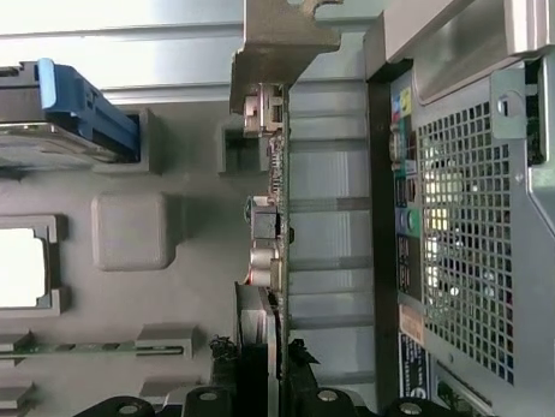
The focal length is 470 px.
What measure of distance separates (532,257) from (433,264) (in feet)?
0.287

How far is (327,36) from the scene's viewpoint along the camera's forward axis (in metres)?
0.114

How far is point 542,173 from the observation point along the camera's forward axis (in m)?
0.173

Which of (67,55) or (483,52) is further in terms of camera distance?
(67,55)

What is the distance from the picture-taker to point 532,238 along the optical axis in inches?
6.73

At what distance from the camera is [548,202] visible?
0.169 metres

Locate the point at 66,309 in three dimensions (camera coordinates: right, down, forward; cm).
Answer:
(-14.0, 6.7, 30.2)

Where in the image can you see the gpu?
(270, 209)

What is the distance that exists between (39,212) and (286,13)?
0.250 meters

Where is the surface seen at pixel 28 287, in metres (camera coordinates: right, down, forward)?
(-0.157, 0.050, 0.285)

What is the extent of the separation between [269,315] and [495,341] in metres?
0.113

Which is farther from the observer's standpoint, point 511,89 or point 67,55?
point 67,55

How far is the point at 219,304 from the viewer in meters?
0.313

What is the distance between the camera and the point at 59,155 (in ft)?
0.749

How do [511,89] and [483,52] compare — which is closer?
[511,89]

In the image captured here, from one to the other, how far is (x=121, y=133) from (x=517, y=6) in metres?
0.180

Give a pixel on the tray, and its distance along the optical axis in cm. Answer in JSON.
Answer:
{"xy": [131, 226], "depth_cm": 16.9}

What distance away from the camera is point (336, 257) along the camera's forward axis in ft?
1.065

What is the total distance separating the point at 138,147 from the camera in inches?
10.68
